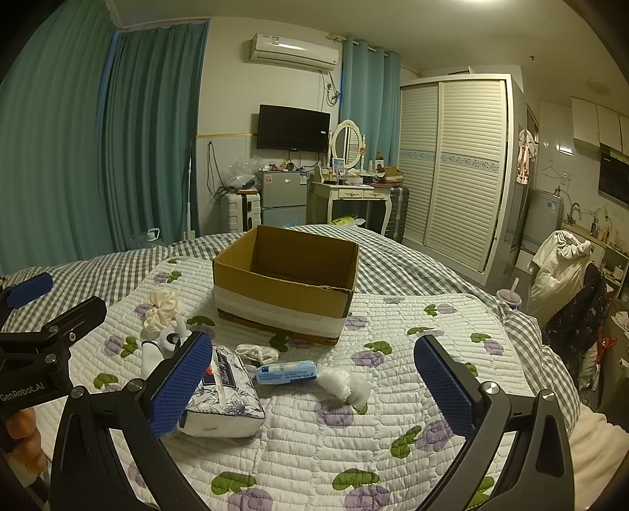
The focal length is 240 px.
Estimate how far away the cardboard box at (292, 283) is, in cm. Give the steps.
Real size ≈ 20.7 cm
Edges: (212, 268), (353, 295)
Size in pixels = √((353 - 212)² + (295 - 268)²) = 144 px
Depth = focal length · real size / size in pixels = 240 · 20.7 / 144 = 34.5 cm
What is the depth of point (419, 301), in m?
0.472
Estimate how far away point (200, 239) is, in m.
0.653
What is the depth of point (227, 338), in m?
0.351
